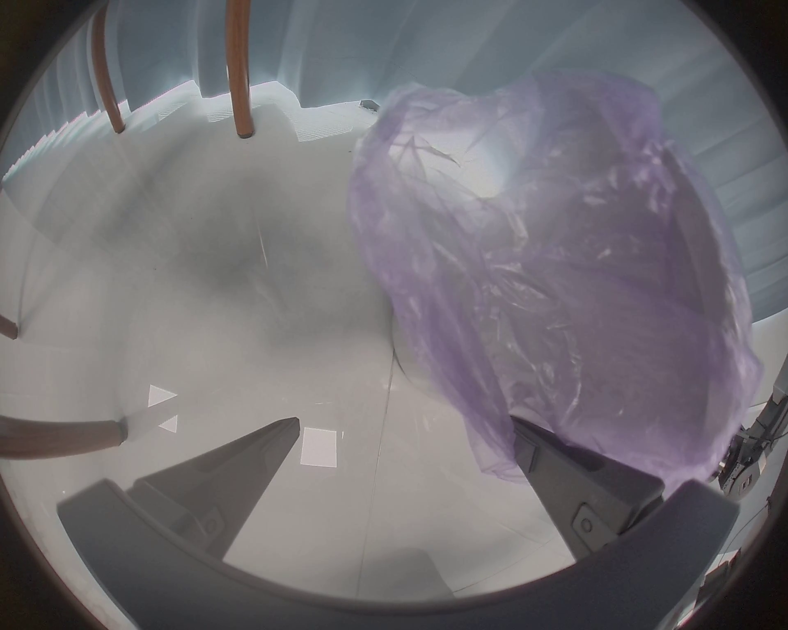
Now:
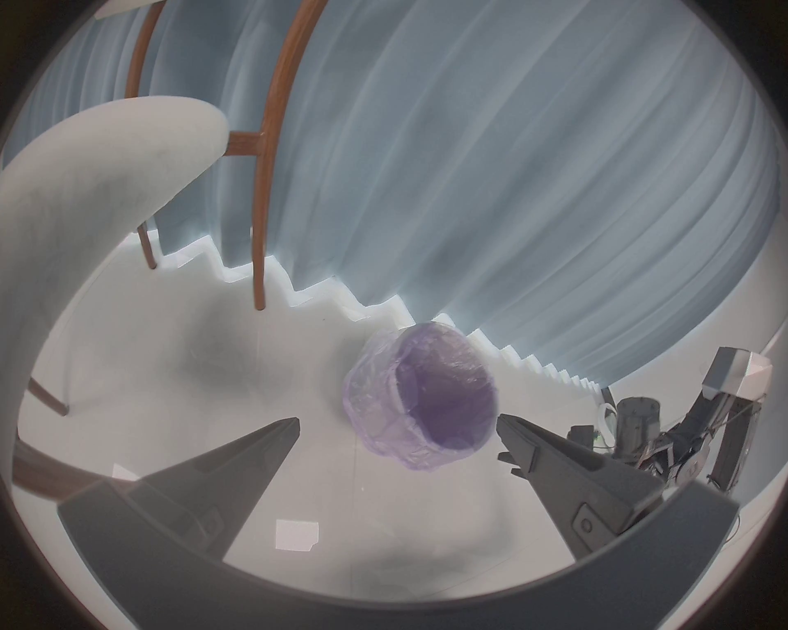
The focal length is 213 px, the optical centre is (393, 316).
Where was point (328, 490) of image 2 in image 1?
[333, 444]
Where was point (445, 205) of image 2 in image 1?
out of view
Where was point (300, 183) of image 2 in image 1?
out of view
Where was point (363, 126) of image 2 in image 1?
out of view
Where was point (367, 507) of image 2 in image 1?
[400, 475]
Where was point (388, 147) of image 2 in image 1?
out of view
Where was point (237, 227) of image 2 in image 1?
[220, 37]
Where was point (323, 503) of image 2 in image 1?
[323, 466]
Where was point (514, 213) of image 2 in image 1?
out of view
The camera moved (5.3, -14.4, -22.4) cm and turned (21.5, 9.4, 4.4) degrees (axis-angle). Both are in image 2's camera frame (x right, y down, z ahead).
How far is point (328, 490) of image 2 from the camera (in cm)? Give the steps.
Match in image 1: (333, 444)
Lens distortion: too large to triangulate
Depth ≈ 36.1 cm
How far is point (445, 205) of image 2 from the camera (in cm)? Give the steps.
Match in image 1: out of view, so can't triangulate
Depth ≈ 43.2 cm
